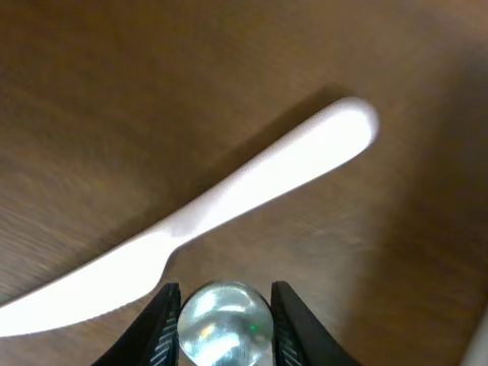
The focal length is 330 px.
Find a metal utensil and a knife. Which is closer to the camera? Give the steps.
Metal utensil: pixel (226, 318), depth ≈ 9.0 cm
Knife: pixel (332, 136), depth ≈ 13.2 cm
Depths: 9.0 < 13.2
Closer: metal utensil
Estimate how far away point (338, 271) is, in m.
0.14
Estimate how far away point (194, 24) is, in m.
0.13
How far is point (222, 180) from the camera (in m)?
0.14
